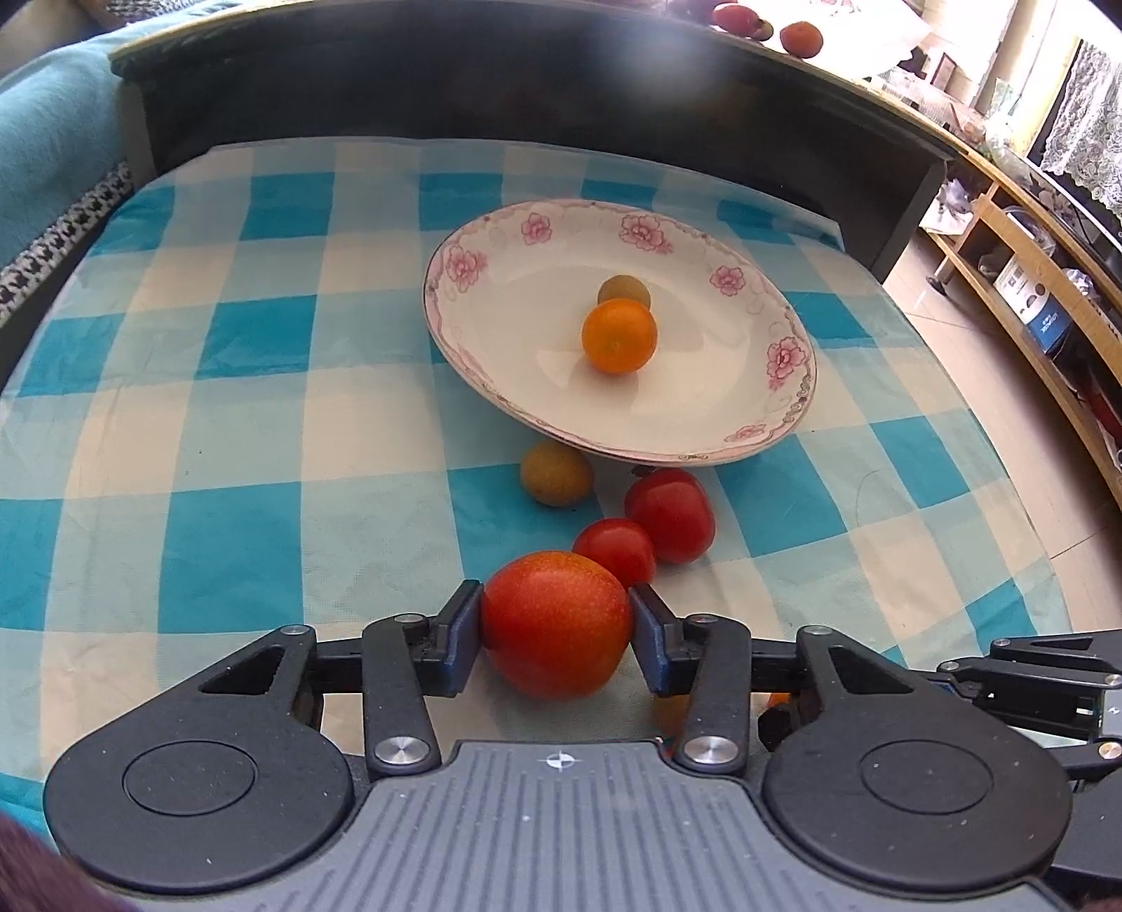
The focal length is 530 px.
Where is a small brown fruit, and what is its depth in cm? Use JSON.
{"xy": [623, 291], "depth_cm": 23.7}
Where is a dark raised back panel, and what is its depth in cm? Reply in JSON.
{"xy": [490, 92], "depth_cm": 25.8}
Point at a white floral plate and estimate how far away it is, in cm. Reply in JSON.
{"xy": [701, 428], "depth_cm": 21.8}
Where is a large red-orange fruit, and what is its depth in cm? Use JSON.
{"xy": [557, 624], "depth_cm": 12.6}
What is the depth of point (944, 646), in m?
0.183
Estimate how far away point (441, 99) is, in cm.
25.6
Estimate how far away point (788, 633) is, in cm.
18.1
